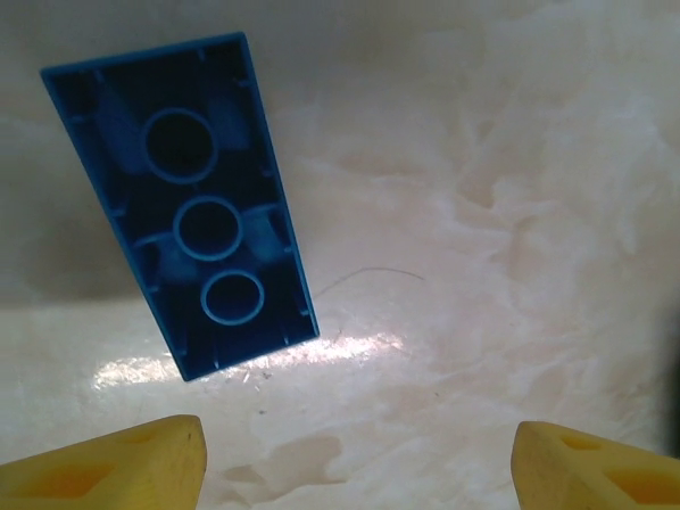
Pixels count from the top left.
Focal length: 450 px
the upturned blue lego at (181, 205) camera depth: 0.085 m
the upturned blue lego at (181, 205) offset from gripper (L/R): 0.034 m to the left
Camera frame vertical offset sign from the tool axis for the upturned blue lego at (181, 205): up
